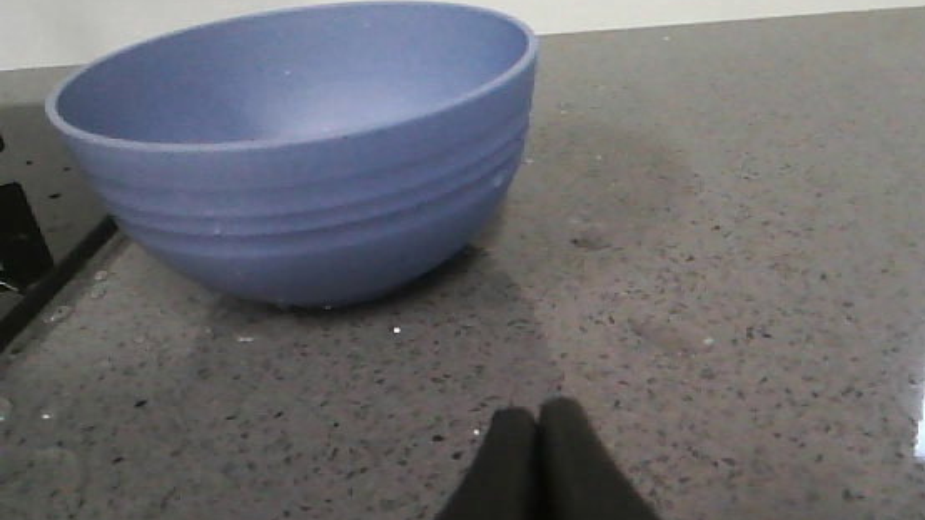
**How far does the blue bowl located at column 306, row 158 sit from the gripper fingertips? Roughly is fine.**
Roughly 11 cm.

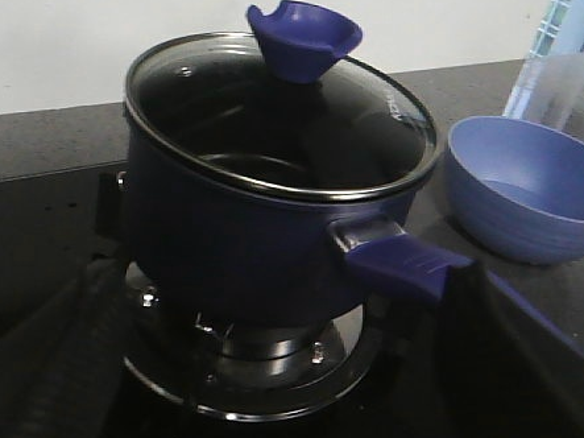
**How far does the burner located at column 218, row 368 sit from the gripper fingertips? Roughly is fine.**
Roughly 26 cm.

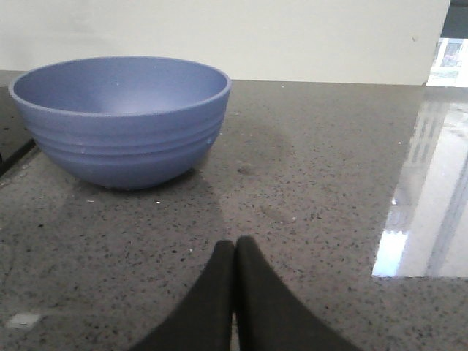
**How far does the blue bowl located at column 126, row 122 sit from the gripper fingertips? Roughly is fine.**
Roughly 12 cm.

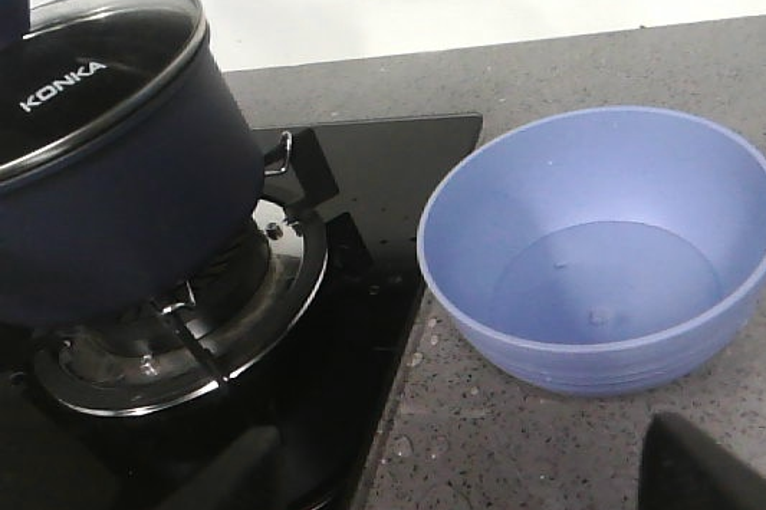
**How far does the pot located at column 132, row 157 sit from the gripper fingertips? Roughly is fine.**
Roughly 23 cm.

